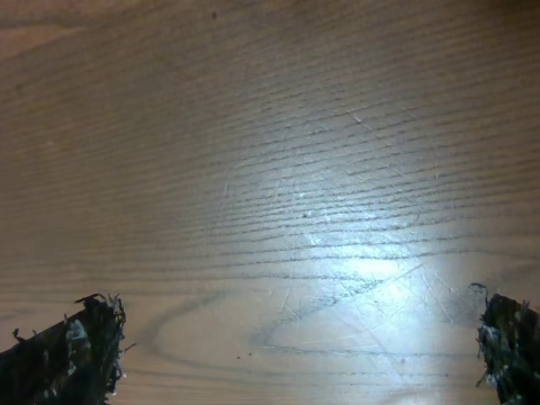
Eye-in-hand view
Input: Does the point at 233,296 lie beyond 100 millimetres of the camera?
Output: yes
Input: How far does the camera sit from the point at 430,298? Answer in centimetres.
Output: The point at 430,298 sits about 21.8 centimetres away.
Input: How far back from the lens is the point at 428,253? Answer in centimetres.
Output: It's about 20.5 centimetres away.
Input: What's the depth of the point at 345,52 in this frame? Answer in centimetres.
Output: It's roughly 17.2 centimetres from the lens.
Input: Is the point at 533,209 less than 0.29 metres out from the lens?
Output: yes
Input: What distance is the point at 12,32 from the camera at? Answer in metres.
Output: Roughly 0.211 metres from the viewpoint.
